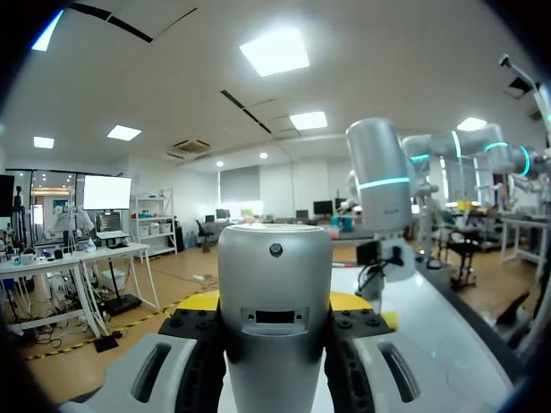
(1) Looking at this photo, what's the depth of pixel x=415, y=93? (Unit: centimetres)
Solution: 186.8 centimetres
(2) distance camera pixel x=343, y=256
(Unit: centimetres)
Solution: 334.5 centimetres
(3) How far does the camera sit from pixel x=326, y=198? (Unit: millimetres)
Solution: 5068 millimetres
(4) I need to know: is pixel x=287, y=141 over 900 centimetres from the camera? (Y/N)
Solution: N
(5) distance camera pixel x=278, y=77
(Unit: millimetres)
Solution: 1974 millimetres
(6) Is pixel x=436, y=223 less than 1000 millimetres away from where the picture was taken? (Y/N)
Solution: N
